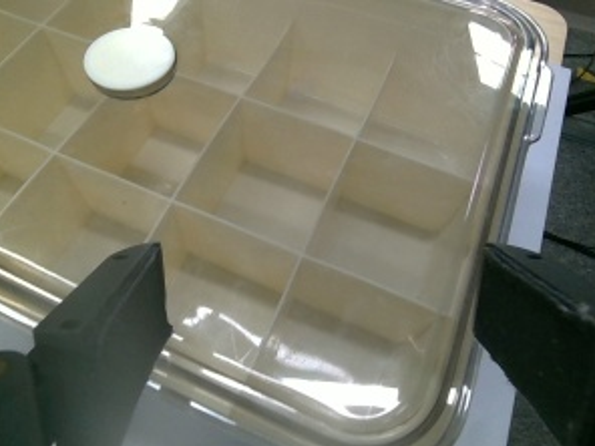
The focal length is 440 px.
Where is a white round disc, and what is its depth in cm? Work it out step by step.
Pixel: (129, 61)
Edge pixels: (87, 71), (174, 53)
Apparent size = √((174 - 87)² + (71 - 53)²) = 89 px
Actual size ≈ 3.3 cm
Distance from the camera = focal length · actual size / apparent size = 440 · 3.3 / 89 = 16.3 cm
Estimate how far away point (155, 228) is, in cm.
17.2
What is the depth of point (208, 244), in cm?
19.7
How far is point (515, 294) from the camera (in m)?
0.083
